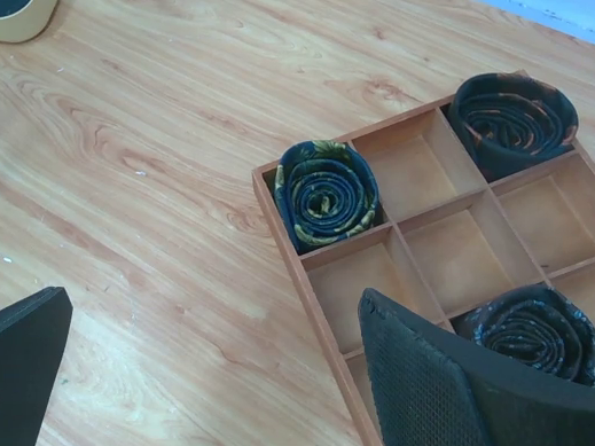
<question>how far apart the spot at pixel column 61, row 90 and the spot at pixel column 284, row 389
Use centimeters.</question>
<answer>~38.5 centimetres</answer>
<question>Which of the two, the spot at pixel column 96, row 422 or the spot at pixel column 133, row 109, is further from the camera?</question>
<answer>the spot at pixel column 133, row 109</answer>
<question>Checking: how far is the spot at pixel column 10, row 198 from my camera right now in centimeters?</question>
<answer>~45.8 centimetres</answer>
<question>From this vantage point, how far off is the spot at pixel column 16, row 321 in centimeters?</question>
<answer>~10.5 centimetres</answer>
<question>what depth is the spot at pixel column 61, row 90 at
Use centimeters.</question>
<answer>~50.5 centimetres</answer>
<question>Distance of the spot at pixel column 10, row 198 relative to the spot at pixel column 167, row 197 in centimeters?</question>
<answer>~16.0 centimetres</answer>
